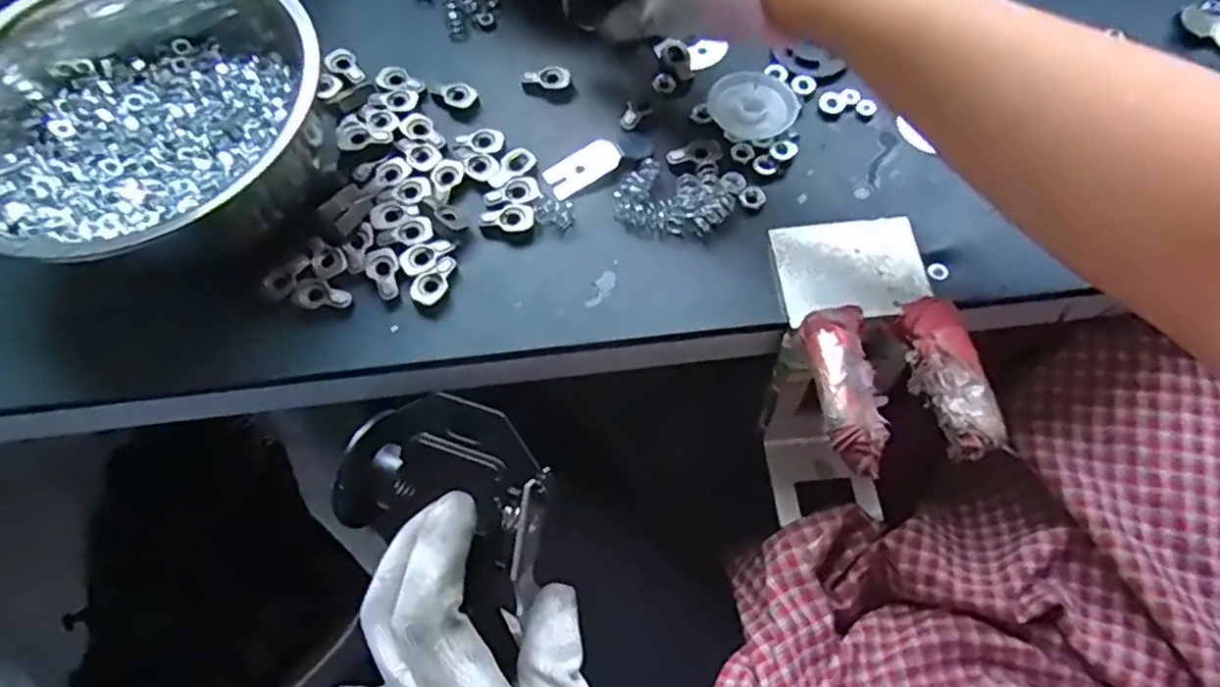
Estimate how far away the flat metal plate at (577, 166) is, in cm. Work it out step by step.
Endpoints: (550, 189), (618, 148)
Physical span: about 4.5 cm
Span in the image = sqrt((618 - 550)^2 + (189 - 148)^2) = 79 px
Focal length: about 700 px
Depth = focal length * physical span / span in the image = 700 * 4.5 / 79 = 39.9 cm
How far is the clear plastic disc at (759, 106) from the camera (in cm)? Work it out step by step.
Endpoints: (706, 106), (801, 106)
Physical span: about 5.5 cm
Span in the image = 801 - 706 = 95 px
Depth = focal length * physical span / span in the image = 700 * 5.5 / 95 = 40.5 cm
